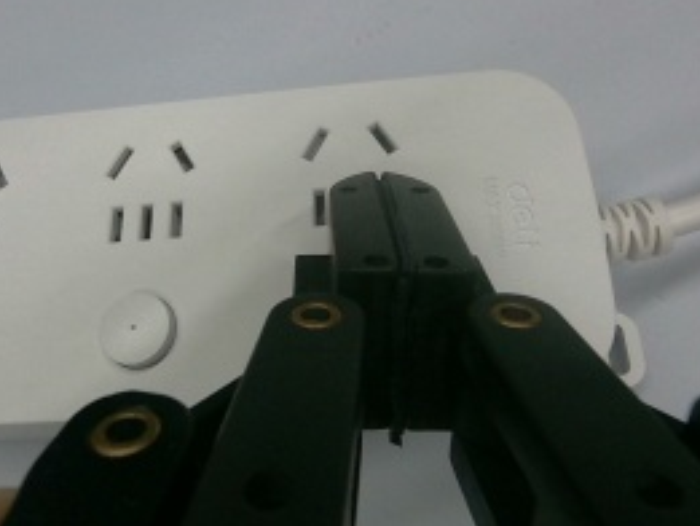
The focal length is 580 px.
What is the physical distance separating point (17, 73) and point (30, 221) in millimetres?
82

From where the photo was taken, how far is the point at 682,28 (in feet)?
0.51

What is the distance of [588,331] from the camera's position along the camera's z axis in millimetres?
103

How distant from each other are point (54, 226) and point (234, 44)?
0.08 metres

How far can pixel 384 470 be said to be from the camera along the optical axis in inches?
5.04

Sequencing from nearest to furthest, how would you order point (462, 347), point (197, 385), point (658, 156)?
point (462, 347) < point (197, 385) < point (658, 156)

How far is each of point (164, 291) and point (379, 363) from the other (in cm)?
5.1

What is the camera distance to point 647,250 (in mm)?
119

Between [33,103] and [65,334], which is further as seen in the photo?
[33,103]

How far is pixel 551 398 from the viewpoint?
6.1cm

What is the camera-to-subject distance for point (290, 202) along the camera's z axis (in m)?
0.12

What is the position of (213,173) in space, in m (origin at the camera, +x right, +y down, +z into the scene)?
(-0.029, -0.019, 0.120)

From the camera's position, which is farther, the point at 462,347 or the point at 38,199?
the point at 38,199

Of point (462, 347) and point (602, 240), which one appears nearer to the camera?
point (462, 347)

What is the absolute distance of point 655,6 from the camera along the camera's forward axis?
0.522ft

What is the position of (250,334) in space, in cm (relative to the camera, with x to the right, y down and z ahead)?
(-1.9, 1.3, 10.9)

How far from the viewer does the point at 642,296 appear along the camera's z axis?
13.5 centimetres

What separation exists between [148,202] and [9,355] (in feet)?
0.13

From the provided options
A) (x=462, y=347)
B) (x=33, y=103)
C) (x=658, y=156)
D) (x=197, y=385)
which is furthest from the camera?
(x=33, y=103)

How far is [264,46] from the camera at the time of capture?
16.8cm

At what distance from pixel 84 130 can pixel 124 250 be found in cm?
3.2

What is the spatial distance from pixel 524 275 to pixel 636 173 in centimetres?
6.0

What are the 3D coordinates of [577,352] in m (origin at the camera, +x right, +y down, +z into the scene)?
(0.027, 0.011, 0.069)
